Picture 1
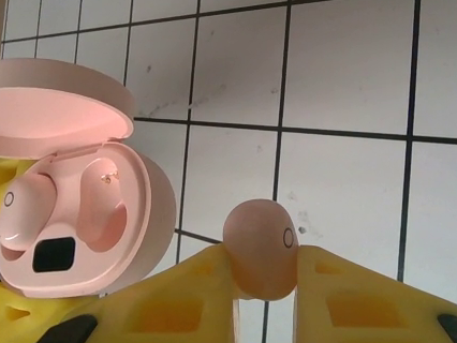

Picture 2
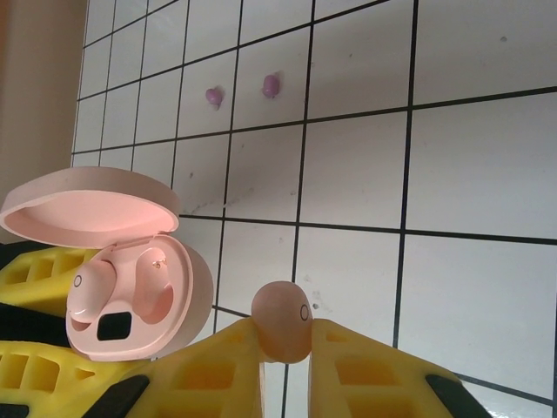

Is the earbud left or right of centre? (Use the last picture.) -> left
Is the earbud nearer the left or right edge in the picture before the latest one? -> left
